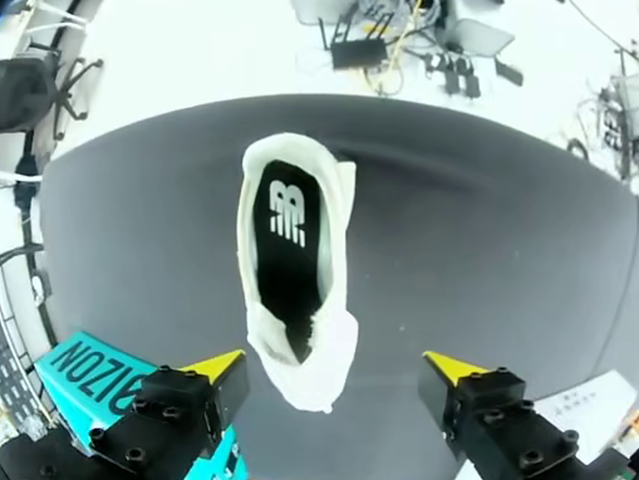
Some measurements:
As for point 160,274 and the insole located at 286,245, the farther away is point 160,274.
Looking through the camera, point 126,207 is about 30.7 cm away.
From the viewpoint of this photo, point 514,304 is 25.8 cm away.
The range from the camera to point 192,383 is 7.3 cm.
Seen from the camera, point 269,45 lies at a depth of 91.2 cm.
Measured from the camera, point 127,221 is 31.0 cm away.
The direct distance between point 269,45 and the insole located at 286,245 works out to 110.3 cm.
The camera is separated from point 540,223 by 23.6 cm.
